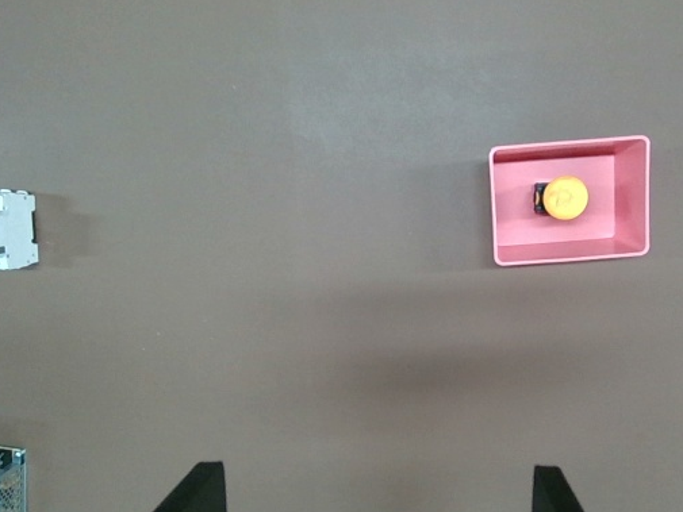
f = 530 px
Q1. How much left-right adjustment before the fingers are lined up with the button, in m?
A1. Right by 0.146 metres

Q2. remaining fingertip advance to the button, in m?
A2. About 0.313 metres

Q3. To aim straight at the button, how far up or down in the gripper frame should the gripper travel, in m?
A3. Up by 0.105 metres

